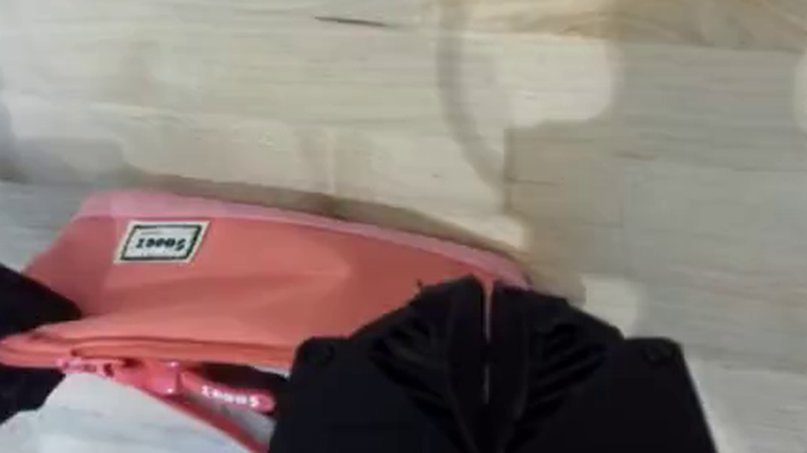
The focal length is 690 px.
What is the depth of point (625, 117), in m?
0.28
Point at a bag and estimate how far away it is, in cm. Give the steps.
Location: (249, 270)
Opposite edges: (234, 438), (275, 207)
Size in pixels = sqrt((275 - 234)**2 + (438 - 207)**2) = 235 px
Actual size ~ 9.6 cm
Distance = focal length * actual size / size in pixels = 690 * 9.6 / 235 = 28.2 cm
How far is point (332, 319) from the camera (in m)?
0.25
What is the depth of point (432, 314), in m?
0.16
